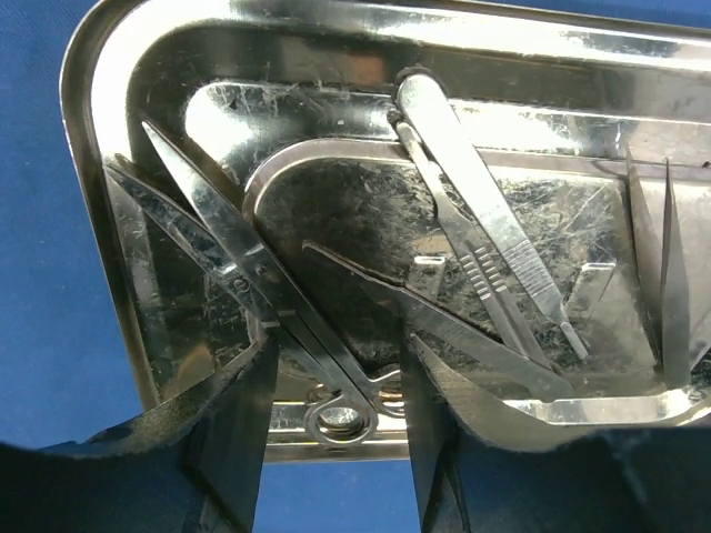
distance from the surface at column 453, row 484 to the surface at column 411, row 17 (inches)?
The distance separating the surface at column 453, row 484 and the surface at column 411, row 17 is roughly 3.8 in.
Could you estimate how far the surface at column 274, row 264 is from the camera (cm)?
In this image, the depth of the surface at column 274, row 264 is roughly 12.9 cm.
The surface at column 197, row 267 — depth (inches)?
In this image, the depth of the surface at column 197, row 267 is roughly 5.1 in.
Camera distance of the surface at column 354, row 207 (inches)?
The z-distance from the camera to the surface at column 354, row 207 is 4.9 in.
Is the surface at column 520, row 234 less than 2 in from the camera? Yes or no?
no
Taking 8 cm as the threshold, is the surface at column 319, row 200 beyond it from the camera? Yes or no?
yes
